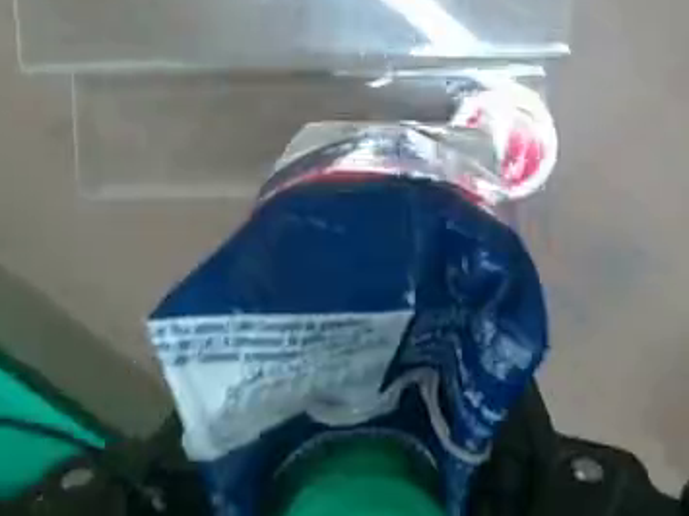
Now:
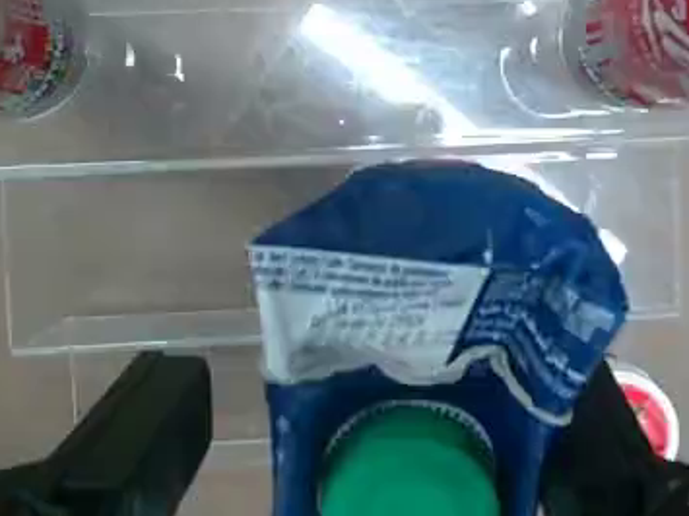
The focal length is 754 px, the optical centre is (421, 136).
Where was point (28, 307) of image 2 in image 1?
[39, 66]
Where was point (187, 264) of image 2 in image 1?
[171, 33]
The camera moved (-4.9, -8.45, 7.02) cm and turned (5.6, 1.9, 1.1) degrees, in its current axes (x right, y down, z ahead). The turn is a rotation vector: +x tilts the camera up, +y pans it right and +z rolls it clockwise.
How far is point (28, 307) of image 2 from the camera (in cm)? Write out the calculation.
Same point in image 1: (39, 66)
Lens distortion: small
With the camera's turn undone = (39, 66) rotated by (-5.6, -1.9, -1.1) degrees = (8, 147)
Disparity in y = 147 - 307 = -160 px
Pixels from centre = 147 - 136 = 11 px
Depth = (focal length · move down - pixels from centre · move ahead) / disparity = (754 · (-8.45) - 11 · 7.02) / (-160) = (-6371.3 - 77.22) / (-160) = -6448.52 / (-160) = 40.3 cm
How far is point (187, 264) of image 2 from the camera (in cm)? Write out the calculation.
Same point in image 1: (171, 33)
Lens distortion: small
With the camera's turn undone = (171, 33) rotated by (-5.6, -1.9, -1.1) degrees = (144, 112)
Disparity in y = 112 - 264 = -152 px
Pixels from centre = 112 - 136 = -24 px
Depth = (focal length · move down - pixels from centre · move ahead) / disparity = (754 · (-8.45) - (-24) · 7.02) / (-152) = (-6371.3 - (-168.48)) / (-152) = -6202.82 / (-152) = 40.8 cm
